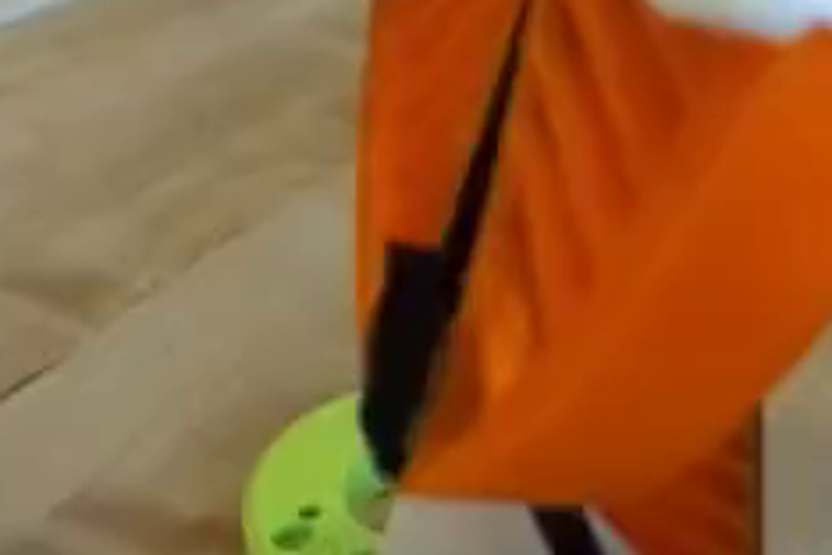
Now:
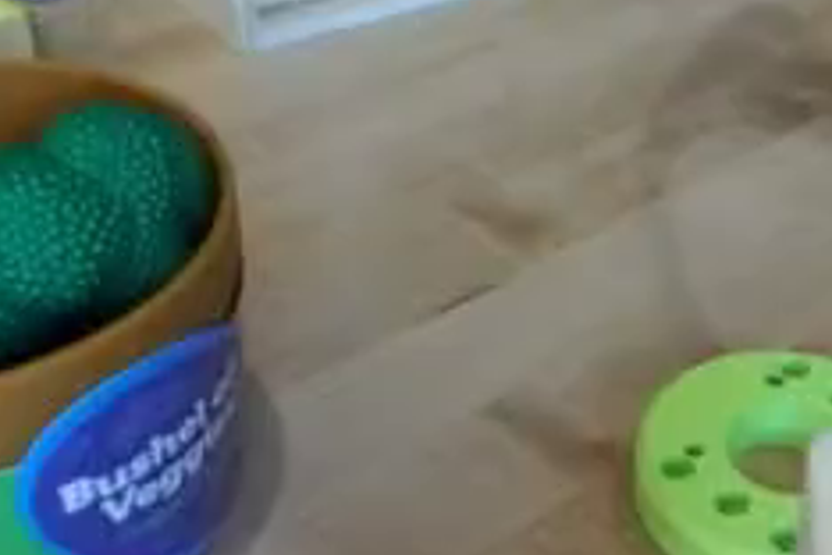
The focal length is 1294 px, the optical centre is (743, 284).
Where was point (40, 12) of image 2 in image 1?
out of view
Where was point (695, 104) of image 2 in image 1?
[266, 126]
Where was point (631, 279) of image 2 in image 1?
[216, 331]
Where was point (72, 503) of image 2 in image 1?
out of view
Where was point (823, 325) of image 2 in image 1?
hidden
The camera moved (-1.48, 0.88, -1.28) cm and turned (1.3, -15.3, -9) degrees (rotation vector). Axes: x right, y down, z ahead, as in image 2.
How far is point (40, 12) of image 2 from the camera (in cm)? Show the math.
Match in image 1: out of view, so can't triangulate
Depth ≈ 51.3 cm
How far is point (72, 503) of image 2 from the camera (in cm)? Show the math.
Match in image 1: out of view, so can't triangulate
Depth ≈ 28.0 cm
